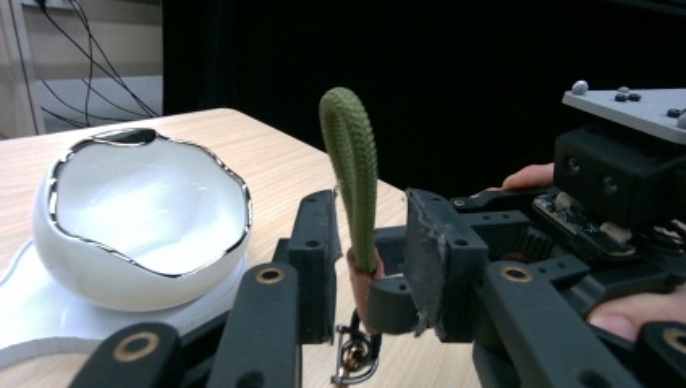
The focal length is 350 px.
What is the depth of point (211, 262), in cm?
22.4
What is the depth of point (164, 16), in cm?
118.0
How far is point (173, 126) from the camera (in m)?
0.538
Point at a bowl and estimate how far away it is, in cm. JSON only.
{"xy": [141, 220], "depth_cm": 28.0}
